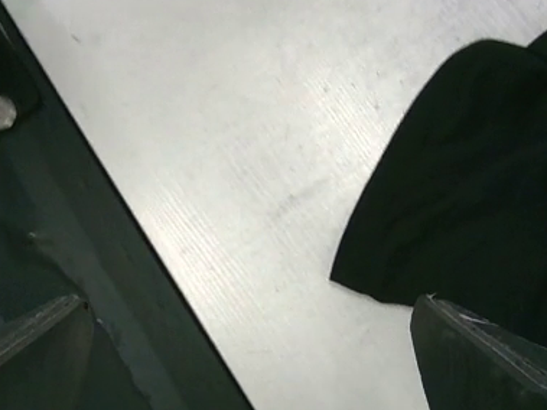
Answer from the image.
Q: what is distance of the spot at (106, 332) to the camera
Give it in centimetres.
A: 42 cm
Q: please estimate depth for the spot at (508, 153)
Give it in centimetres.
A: 38 cm
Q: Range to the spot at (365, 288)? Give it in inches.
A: 15 in
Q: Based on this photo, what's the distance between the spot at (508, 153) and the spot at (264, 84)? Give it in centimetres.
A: 18 cm
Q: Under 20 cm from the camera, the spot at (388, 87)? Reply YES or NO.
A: NO
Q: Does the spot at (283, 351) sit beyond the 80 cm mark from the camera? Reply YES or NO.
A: NO
